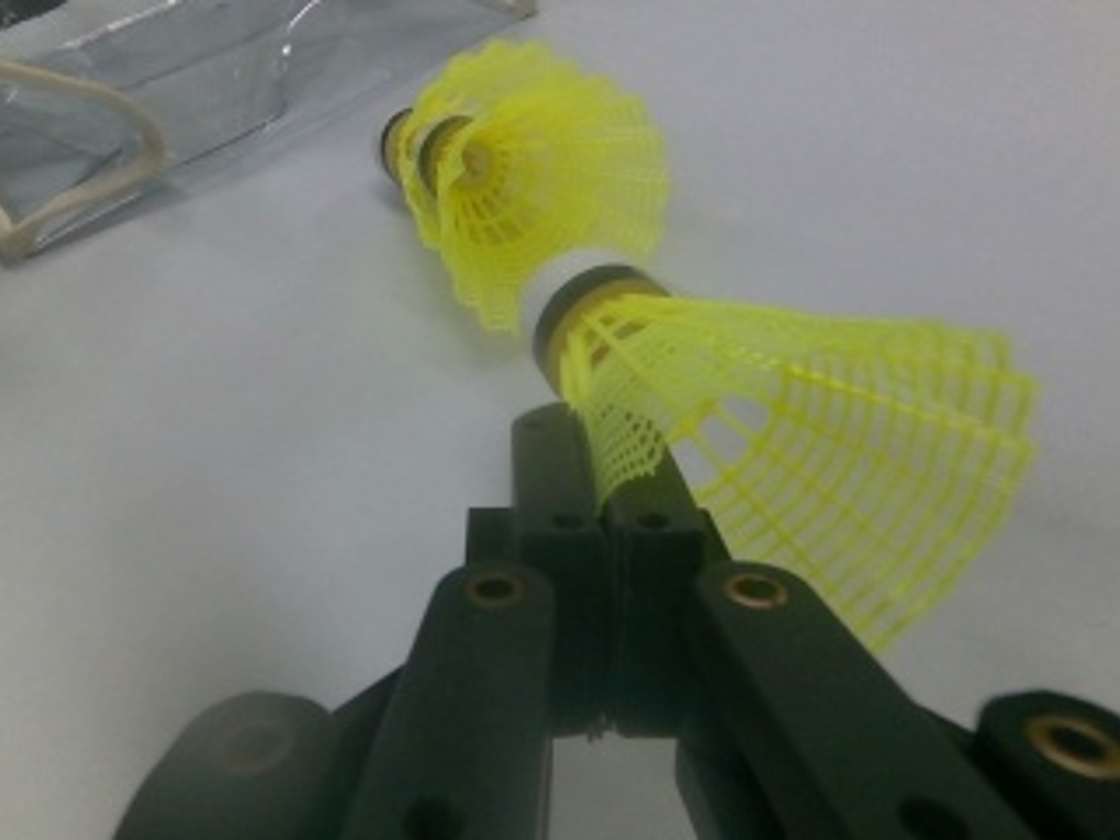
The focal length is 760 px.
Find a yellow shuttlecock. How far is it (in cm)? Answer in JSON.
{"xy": [523, 148], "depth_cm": 22.1}
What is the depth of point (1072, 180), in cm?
21.5
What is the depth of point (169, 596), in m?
0.17
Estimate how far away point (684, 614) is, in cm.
7.4
